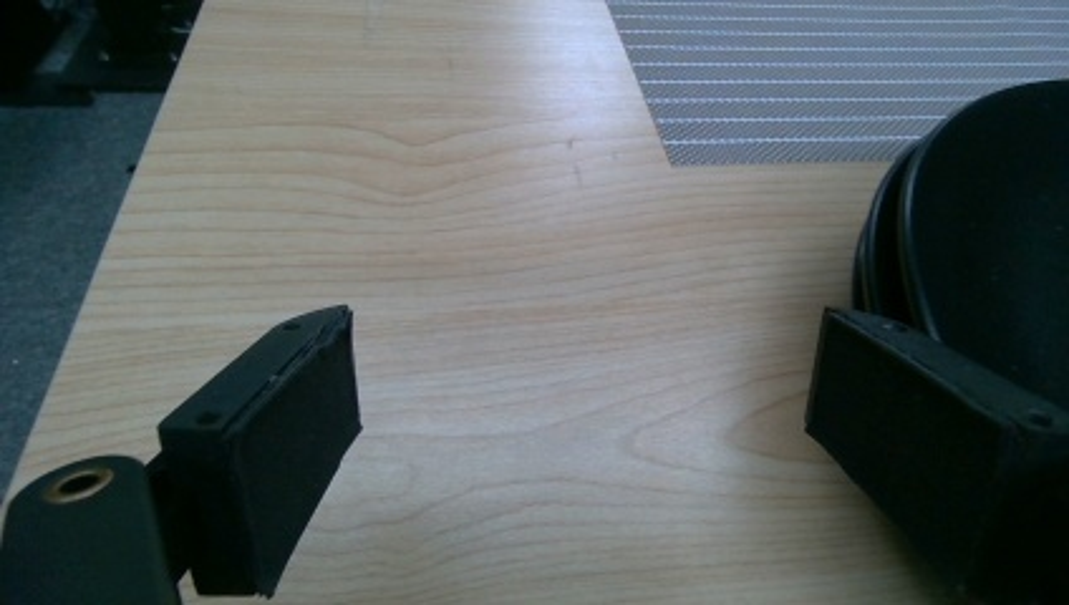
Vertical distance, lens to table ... 0.138 metres
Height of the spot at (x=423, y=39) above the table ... 0.000 metres
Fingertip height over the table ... 0.040 metres
